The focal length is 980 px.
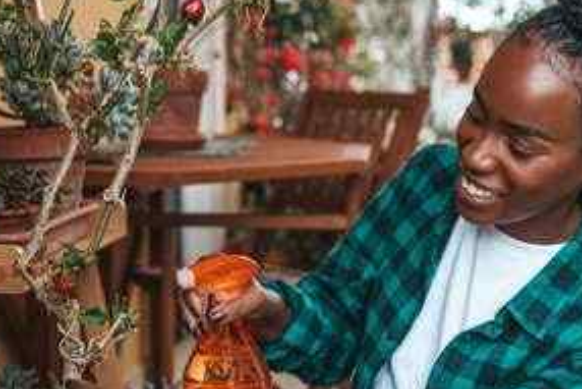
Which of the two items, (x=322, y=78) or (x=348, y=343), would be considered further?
(x=322, y=78)

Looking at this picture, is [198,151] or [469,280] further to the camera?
[198,151]

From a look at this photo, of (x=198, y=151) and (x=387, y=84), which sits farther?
(x=387, y=84)

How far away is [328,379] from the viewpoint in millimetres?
1367

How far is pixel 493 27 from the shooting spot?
33.1ft

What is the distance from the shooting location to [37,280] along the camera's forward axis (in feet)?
3.04

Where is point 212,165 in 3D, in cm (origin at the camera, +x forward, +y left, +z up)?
(209, 17, 6)

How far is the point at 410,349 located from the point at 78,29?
156cm

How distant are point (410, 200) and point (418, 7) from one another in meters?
7.87

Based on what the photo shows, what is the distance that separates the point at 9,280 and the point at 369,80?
6346 mm

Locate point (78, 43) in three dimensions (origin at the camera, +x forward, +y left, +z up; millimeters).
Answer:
(1107, 239, 169)

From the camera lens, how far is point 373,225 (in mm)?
1410

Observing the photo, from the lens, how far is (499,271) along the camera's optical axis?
4.12 feet

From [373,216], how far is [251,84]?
11.7 feet

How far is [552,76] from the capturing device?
3.51ft

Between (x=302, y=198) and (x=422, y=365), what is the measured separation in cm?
194

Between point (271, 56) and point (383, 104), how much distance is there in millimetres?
1809

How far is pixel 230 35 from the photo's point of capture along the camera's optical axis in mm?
4762

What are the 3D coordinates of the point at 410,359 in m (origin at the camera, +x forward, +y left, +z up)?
(1.27, -0.15, -0.21)

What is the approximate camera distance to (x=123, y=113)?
1181mm

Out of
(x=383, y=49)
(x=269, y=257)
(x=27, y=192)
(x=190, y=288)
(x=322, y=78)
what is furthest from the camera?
(x=383, y=49)

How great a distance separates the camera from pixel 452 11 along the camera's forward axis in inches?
394

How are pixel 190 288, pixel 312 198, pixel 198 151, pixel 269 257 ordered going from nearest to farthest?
pixel 190 288 < pixel 198 151 < pixel 312 198 < pixel 269 257
